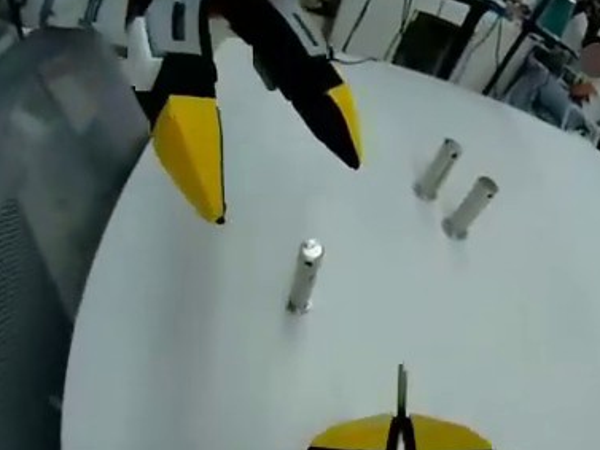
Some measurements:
estimated 3D distance, the spot at pixel (252,439) to the spot at pixel (559,99) (cm) = 216.3
extra depth of the spot at pixel (556,2) over the spot at pixel (252,439) (cm) = 90.0
closest to lens, the spot at pixel (586,131) or the spot at pixel (511,137) = spot at pixel (511,137)
